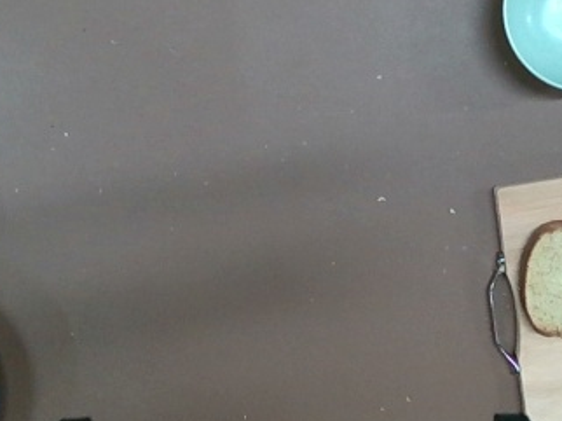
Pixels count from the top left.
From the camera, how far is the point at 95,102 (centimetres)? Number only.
62.0
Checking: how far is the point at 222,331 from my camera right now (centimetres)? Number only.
64.6
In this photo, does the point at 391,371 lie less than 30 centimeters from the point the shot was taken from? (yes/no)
no
